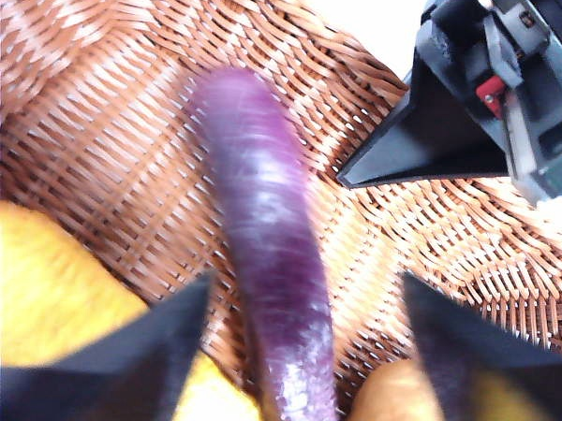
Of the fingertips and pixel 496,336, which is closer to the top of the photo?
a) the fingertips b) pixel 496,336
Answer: a) the fingertips
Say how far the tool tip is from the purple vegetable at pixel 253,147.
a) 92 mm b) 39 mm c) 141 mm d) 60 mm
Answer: d) 60 mm
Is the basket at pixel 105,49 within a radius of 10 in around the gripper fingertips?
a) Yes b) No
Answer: a) Yes
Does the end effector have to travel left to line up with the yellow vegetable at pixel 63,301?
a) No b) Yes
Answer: b) Yes
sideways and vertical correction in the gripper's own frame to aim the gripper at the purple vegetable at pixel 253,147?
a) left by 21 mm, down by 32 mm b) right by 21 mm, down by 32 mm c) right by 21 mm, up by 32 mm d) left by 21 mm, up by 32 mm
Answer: d) left by 21 mm, up by 32 mm
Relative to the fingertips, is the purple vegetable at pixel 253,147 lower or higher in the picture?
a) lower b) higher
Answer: b) higher
